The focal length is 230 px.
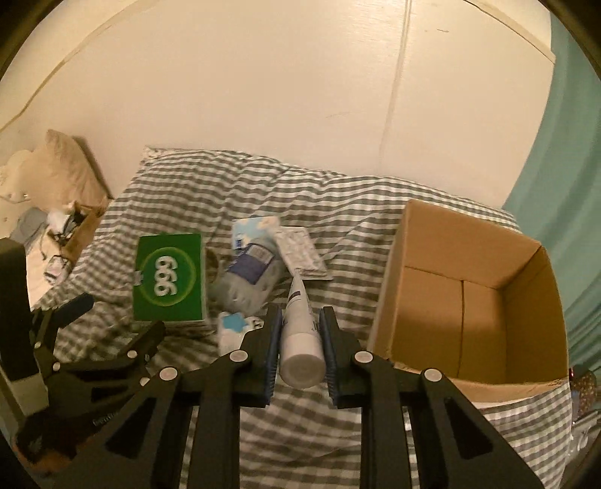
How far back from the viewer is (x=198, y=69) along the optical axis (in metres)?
0.307

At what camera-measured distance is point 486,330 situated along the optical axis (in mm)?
223

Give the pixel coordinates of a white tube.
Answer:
(299,331)

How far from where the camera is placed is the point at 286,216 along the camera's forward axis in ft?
1.155

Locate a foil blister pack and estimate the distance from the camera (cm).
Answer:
(302, 252), 29.2 cm

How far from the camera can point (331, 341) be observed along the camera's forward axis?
8.4 cm

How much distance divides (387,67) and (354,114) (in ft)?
0.354

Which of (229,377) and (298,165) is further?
(298,165)

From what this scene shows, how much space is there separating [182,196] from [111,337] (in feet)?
0.816

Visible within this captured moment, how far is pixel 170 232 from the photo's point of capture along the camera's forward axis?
32.9 centimetres

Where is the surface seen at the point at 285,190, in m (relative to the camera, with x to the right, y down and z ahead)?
(-0.025, -0.099, 0.370)

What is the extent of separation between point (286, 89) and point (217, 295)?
346mm

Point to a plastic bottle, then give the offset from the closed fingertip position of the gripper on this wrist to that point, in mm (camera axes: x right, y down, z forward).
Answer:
(249, 274), offset (-57, -12, 120)

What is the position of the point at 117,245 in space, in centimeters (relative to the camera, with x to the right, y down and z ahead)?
(-32.4, -1.0, 31.4)

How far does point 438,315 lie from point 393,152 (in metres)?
0.291

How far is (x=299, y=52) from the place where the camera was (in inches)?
10.78

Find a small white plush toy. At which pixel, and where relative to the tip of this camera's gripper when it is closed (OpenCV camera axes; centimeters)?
[233, 331], offset (-6.7, 4.2, 8.2)

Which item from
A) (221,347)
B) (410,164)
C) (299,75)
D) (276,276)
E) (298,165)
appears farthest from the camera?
(298,165)

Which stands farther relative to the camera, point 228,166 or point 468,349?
point 228,166

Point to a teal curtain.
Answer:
[564, 187]

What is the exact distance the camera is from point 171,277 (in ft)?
0.625

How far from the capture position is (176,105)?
368 millimetres
